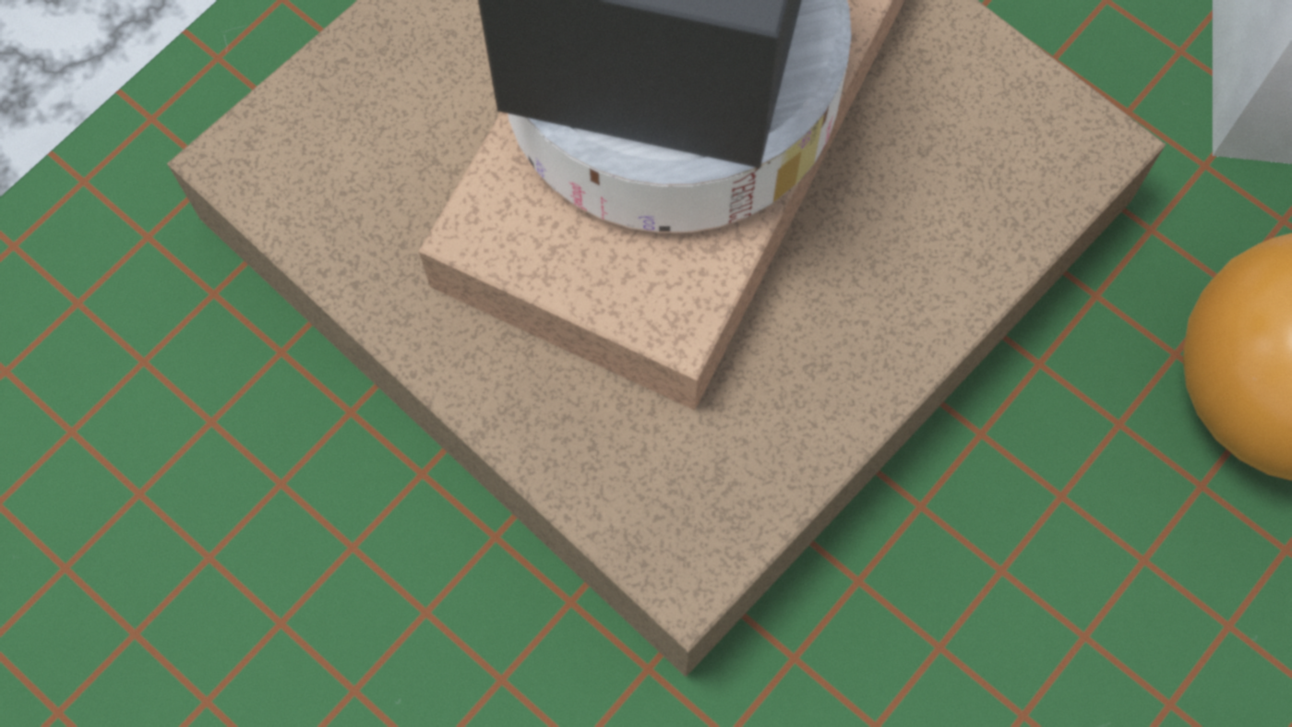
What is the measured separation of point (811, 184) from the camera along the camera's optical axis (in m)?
0.45

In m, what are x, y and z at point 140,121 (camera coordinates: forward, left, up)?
(0.494, 0.149, 0.072)

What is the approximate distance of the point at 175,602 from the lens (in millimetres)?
444

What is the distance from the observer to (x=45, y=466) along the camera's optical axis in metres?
0.46

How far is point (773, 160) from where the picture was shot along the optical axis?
1.274 ft

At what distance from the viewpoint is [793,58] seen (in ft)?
1.28

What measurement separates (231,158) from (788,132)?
15.7 centimetres

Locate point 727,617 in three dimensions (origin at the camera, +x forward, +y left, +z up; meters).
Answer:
(0.417, -0.020, -0.064)

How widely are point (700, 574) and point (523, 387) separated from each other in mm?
66

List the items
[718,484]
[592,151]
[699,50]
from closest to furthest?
[699,50], [592,151], [718,484]

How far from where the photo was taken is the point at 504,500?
0.45 metres

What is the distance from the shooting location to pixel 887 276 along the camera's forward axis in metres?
0.44

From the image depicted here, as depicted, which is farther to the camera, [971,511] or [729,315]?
[971,511]

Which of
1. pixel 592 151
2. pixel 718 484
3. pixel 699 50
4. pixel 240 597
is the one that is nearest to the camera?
pixel 699 50

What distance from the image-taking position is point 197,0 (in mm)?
1208

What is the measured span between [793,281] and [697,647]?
9.8cm

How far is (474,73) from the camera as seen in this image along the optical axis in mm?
458

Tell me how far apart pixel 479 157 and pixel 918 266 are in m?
0.12

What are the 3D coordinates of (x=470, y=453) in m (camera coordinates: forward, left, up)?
(0.428, 0.045, -0.023)

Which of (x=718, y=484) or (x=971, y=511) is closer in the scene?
(x=718, y=484)

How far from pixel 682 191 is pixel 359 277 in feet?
0.32

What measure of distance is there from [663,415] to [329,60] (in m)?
0.14

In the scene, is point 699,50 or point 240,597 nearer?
point 699,50
